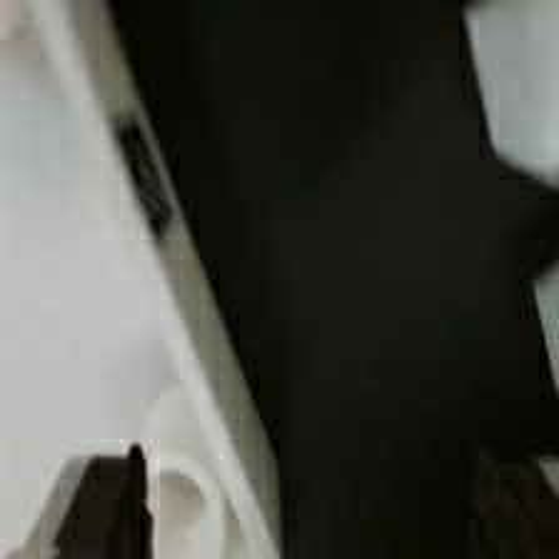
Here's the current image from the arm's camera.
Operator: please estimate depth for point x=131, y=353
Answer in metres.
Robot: 0.14 m
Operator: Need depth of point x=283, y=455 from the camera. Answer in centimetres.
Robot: 16 cm
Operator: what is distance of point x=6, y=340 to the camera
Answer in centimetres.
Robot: 14 cm
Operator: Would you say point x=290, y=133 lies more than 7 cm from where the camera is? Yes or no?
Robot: yes
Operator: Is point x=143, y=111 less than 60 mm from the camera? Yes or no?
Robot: no
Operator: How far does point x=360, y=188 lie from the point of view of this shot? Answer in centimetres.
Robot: 14 cm
